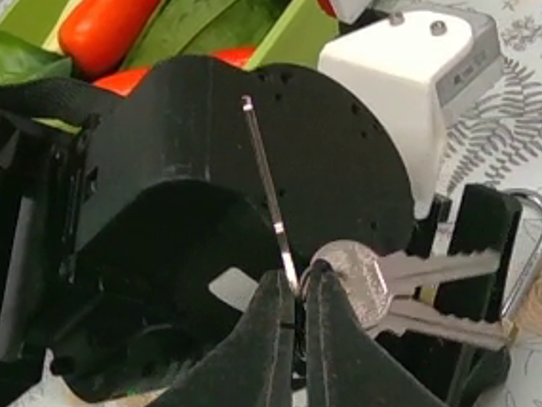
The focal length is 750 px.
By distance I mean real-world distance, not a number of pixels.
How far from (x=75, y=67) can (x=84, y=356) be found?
1.117 ft

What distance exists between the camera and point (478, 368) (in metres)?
0.316

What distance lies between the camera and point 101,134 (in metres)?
0.193

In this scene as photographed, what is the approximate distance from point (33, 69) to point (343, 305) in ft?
1.430

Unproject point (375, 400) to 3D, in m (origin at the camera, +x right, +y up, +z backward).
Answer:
(0.012, -0.022, -0.083)

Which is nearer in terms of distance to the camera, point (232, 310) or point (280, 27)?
point (232, 310)

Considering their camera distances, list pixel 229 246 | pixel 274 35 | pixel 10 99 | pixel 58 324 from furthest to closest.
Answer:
1. pixel 274 35
2. pixel 10 99
3. pixel 58 324
4. pixel 229 246

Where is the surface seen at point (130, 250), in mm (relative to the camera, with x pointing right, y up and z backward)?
(-32, -11, -173)

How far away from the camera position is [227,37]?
0.515m

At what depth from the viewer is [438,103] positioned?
248mm

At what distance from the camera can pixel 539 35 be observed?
43.1 cm

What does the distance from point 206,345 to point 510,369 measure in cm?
20.9

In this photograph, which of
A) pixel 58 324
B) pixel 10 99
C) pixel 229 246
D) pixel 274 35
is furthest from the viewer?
pixel 274 35

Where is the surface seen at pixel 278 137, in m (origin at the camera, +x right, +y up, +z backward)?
(0.002, 0.015, -0.168)

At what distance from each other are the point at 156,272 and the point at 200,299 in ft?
0.042

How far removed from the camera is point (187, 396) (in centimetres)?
8.6

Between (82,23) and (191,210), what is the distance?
0.383 metres

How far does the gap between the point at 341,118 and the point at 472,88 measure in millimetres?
98

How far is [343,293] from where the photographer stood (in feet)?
0.423

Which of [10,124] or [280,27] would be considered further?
[280,27]

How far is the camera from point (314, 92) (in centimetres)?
18.1

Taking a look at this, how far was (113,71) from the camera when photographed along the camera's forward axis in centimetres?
52.6

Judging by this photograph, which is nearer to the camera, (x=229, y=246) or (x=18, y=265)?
(x=229, y=246)
